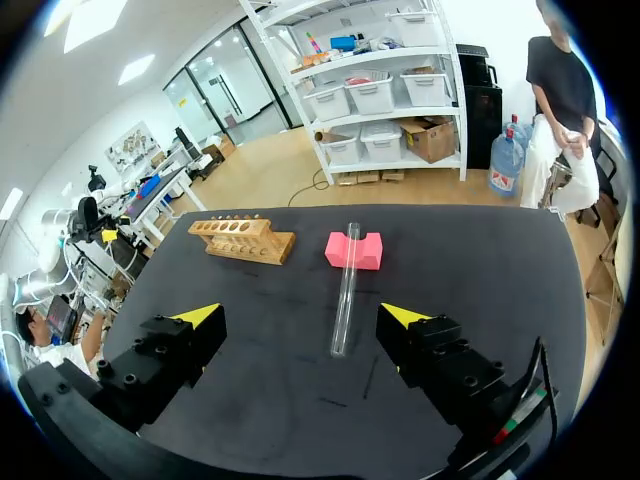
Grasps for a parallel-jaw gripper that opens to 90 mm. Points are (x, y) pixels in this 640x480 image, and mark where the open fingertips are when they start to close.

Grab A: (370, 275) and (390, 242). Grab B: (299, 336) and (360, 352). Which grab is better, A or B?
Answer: A

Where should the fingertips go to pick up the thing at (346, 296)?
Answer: [[337, 280], [363, 287]]

